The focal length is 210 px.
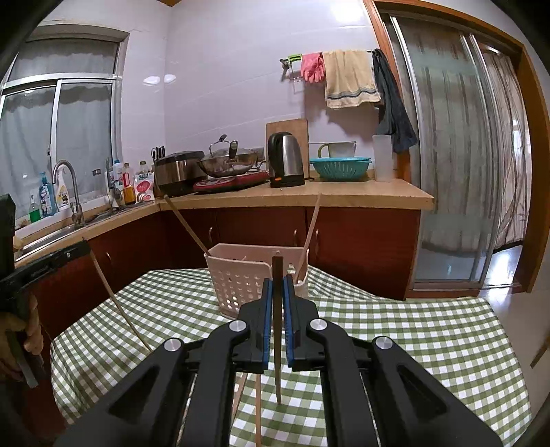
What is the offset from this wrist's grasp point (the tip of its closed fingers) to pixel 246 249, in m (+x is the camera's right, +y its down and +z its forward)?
(-0.058, -0.002, 0.277)

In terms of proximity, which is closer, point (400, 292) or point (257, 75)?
point (400, 292)

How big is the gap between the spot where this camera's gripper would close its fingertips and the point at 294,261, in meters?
0.251

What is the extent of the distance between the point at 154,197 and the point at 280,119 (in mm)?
916

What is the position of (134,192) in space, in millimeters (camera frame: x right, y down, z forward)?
(-888, -250, 1089)

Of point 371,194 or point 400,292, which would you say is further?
point 400,292

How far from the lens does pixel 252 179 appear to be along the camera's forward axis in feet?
3.193

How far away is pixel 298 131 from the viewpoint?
1.098 meters

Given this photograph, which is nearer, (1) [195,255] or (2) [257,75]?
(1) [195,255]

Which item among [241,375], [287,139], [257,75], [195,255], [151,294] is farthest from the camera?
[257,75]

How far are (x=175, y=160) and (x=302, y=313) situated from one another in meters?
1.134

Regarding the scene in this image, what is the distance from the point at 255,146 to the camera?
49.29 inches

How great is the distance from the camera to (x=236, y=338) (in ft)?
0.223

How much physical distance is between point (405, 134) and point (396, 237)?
0.627 meters

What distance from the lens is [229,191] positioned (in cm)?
91.3

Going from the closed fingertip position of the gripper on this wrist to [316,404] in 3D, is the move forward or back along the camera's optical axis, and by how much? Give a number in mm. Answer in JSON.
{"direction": "forward", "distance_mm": 84}

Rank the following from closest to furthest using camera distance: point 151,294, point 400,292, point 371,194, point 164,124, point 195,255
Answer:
1. point 151,294
2. point 371,194
3. point 400,292
4. point 195,255
5. point 164,124

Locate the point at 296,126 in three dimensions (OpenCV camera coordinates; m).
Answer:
(0.113, -0.602, 1.097)

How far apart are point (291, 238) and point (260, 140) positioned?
79.1cm

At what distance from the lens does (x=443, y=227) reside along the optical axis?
46.07 inches

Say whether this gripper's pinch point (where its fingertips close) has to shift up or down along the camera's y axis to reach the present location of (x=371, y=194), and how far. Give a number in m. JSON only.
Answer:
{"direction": "up", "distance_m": 0.148}

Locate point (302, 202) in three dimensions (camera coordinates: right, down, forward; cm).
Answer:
(8.2, -9.4, 65.4)

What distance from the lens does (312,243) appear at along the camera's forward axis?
0.704m

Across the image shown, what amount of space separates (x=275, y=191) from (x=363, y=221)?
0.342 m

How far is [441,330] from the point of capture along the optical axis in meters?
0.275

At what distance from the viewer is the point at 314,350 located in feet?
0.210

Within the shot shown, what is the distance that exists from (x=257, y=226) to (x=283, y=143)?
1.131 feet
